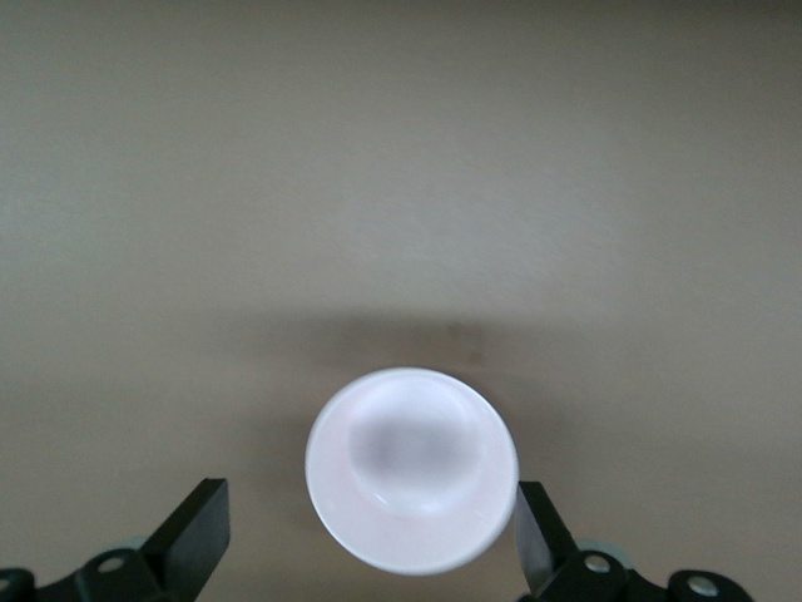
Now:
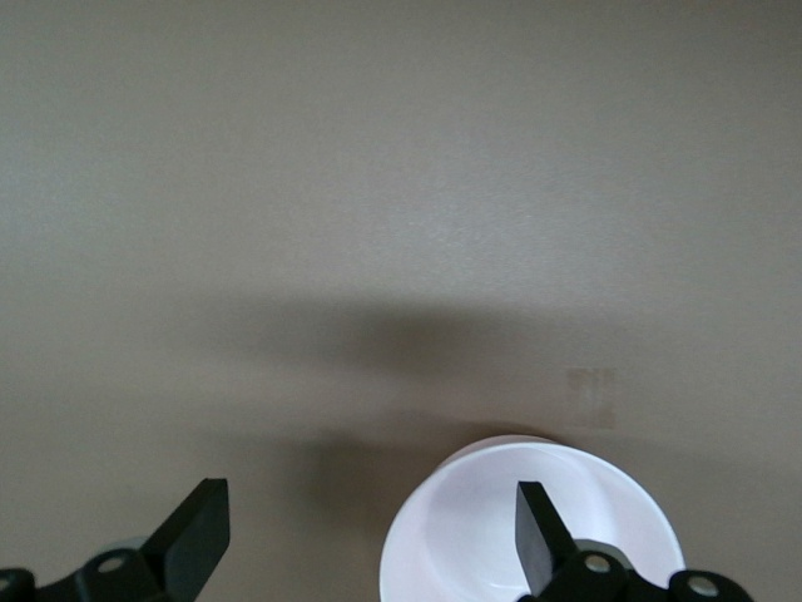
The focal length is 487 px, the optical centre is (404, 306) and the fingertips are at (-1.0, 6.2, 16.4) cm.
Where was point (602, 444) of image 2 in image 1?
[473, 377]
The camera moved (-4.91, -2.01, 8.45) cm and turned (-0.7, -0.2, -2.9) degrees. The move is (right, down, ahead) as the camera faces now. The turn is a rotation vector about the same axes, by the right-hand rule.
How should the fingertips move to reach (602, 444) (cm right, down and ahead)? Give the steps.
Match in image 1: (473, 377)
Lens distortion: small
With the camera's turn undone = (473, 377) rotated by (0.7, 0.2, 2.9) degrees = (471, 374)
Parallax in x = 471 - 602 = -131 px
Pixels from centre = 471 - 404 = 67 px
Depth = (focal length * move right - pixels from centre * move ahead) / parallax = (487 * (-4.91) - 67 * 8.45) / (-131) = (-2391.17 - 566.15) / (-131) = -2957.32 / (-131) = 22.6 cm
Right of the camera = (x - centre x) * depth / focal length = (602 - 404) * 22.6 / 487 = 9.2 cm
Down from the camera = (y - centre y) * depth / focal length = (444 - 306) * 22.6 / 487 = 6.4 cm
From the fingertips = (right, down, depth) - fingertips = (9.2, 6.4, 22.6) - (-1.0, 6.2, 16.4) = (10.2, 0.2, 6.2) cm
Between the fingers? no
